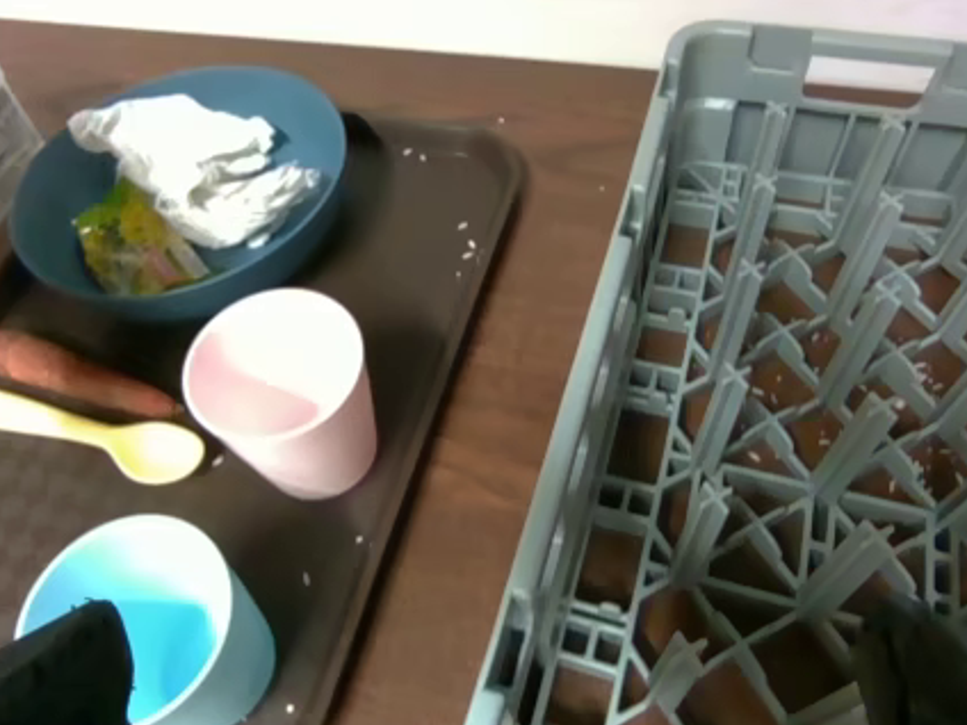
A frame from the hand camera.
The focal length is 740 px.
### To shift a zoomed-in viewing window from the pink cup over to the carrot, would the window move left or right?
Left

### If I exchange the positions of the pink cup and the carrot, which way does the pink cup travel in this photo, left or right?
Left

